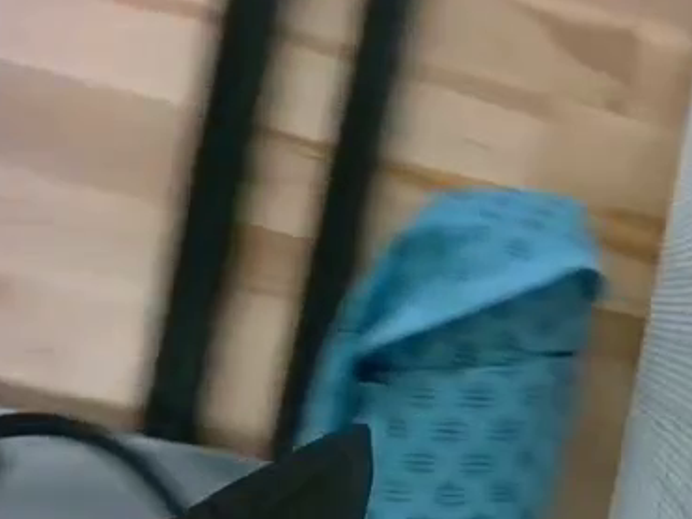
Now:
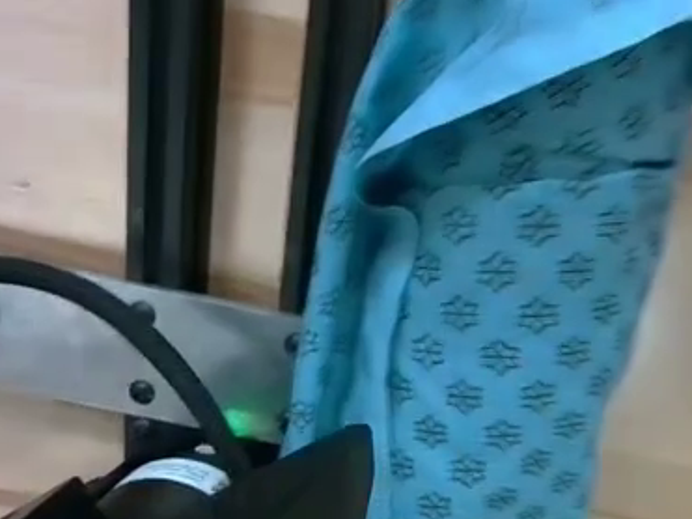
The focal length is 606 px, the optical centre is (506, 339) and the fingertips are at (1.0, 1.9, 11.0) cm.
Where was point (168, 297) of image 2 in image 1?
[166, 447]
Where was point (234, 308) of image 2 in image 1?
[223, 457]
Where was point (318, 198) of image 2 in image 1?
[302, 369]
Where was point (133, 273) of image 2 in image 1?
[139, 428]
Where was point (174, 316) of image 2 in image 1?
[169, 463]
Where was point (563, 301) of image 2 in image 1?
[497, 453]
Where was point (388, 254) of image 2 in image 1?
[363, 414]
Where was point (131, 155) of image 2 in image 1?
[152, 336]
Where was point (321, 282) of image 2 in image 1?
[308, 436]
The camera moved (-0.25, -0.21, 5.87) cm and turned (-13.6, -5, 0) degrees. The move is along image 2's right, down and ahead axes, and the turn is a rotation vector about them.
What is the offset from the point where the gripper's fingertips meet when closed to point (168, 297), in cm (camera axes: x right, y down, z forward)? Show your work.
Same point in image 1: (166, 447)
Lens distortion: small
Without the rotation = (166, 447) rotated by (13.6, 5, 0) degrees = (236, 300)
Parallax in x = 236 − 168 = 68 px
Pixels from centre = 236 − 506 = -270 px
Depth = (focal length × move right − pixels from centre × move ahead) ÷ parallax = (606 × (-0.25) − (-270) × 5.87) ÷ 68 = (-151.5 − (-1584.9)) ÷ 68 = 1433.4 ÷ 68 = 21.1 cm
Right of the camera = (x − centre x) × depth ÷ focal length = (168 − 506) × 21.1 ÷ 606 = -11.8 cm
Down from the camera = (y − centre y) × depth ÷ focal length = (297 − 339) × 21.1 ÷ 606 = -1.5 cm
From the fingertips = (right, down, depth) − fingertips = (-11.8, -1.5, 21.1) − (1.0, 1.9, 11.0) = (-12.8, -3.4, 10.1) cm
Between the fingers? no
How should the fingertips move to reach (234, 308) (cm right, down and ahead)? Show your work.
Same point in image 1: (223, 457)
Lens distortion: small
Without the rotation = (223, 457) rotated by (13.6, 5, 0) degrees = (289, 310)
Parallax in x = 289 − 234 = 55 px
Pixels from centre = 289 − 506 = -217 px
Depth = (focal length × move right − pixels from centre × move ahead) ÷ parallax = (606 × (-0.25) − (-217) × 5.87) ÷ 55 = (-151.5 − (-1273.79)) ÷ 55 = 1122.29 ÷ 55 = 20.4 cm
Right of the camera = (x − centre x) × depth ÷ focal length = (234 − 506) × 20.4 ÷ 606 = -9.2 cm
Down from the camera = (y − centre y) × depth ÷ focal length = (308 − 339) × 20.4 ÷ 606 = -1.0 cm
From the fingertips = (right, down, depth) − fingertips = (-9.2, -1.0, 20.4) − (1.0, 1.9, 11.0) = (-10.2, -2.9, 9.4) cm
Between the fingers? no
